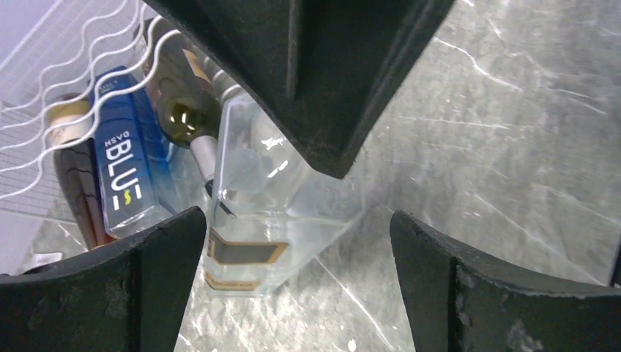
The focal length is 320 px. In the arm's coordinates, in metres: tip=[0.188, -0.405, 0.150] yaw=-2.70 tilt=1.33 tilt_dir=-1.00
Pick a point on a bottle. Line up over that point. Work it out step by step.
Bottle: pixel (74, 158)
Where the gripper would land: (296, 215)
Offset right in the picture ≈ -0.376 m
Offset up in the picture ≈ 0.143 m
Picture right, in the arm's axes = (cos(yaw), sin(yaw)) = (cos(-2.70), sin(-2.70)) = (-0.904, -0.427)
Picture up, in the arm's axes = (-sin(yaw), cos(yaw)) = (0.427, -0.904)
Move = offset right * picture right + offset up * picture up = -0.376 * (-0.904, -0.427) + 0.143 * (0.427, -0.904) = (0.401, 0.031) m
New position = tip + move = (0.188, -0.405) + (0.401, 0.031) = (0.589, -0.374) m
Distance to move = sqrt(0.401^2 + 0.031^2) = 0.402 m
Lined up before moving (within 0.02 m)? 0.402 >= 0.02, so no
